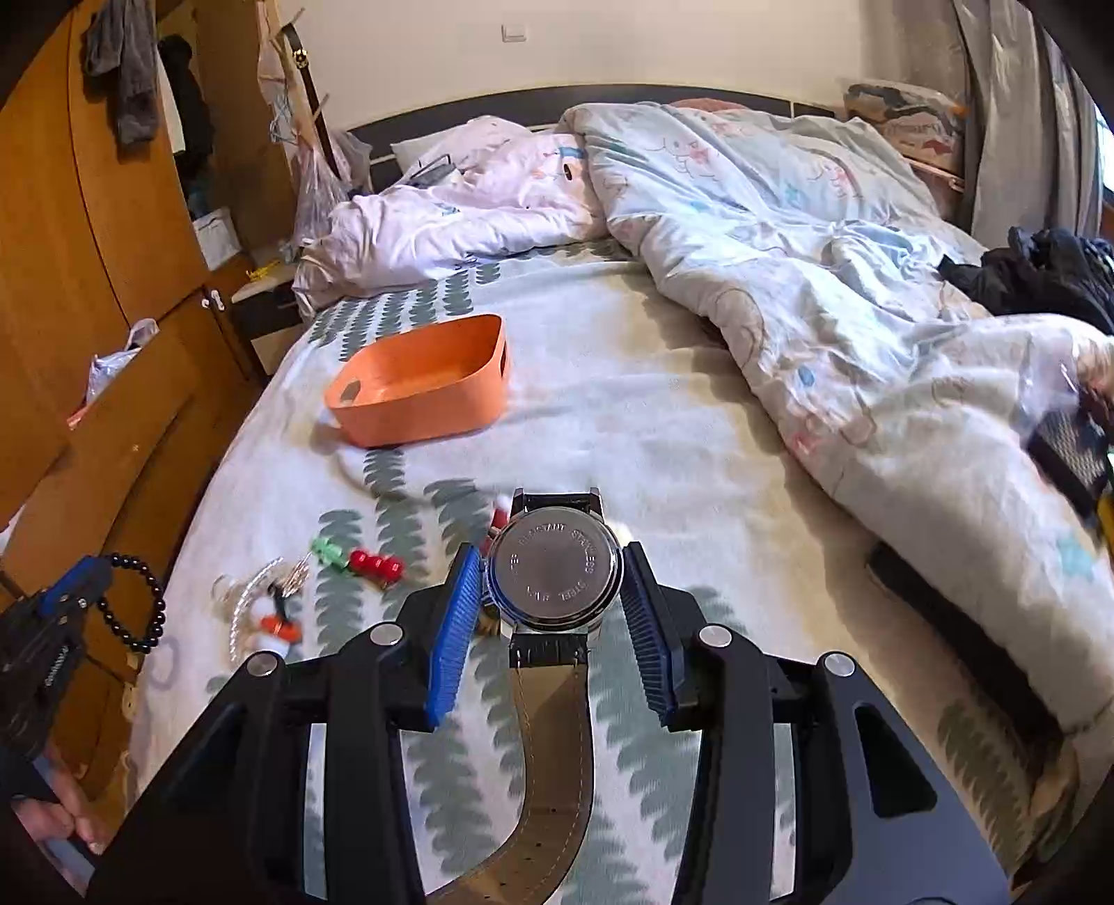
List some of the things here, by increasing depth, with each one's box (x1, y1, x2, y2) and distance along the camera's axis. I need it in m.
red and green bracelet: [311, 537, 405, 587]; 0.318 m
orange plastic basket: [324, 314, 509, 448]; 0.523 m
clear plastic bag: [292, 142, 348, 247]; 0.989 m
clear plastic bag: [331, 130, 373, 194]; 1.030 m

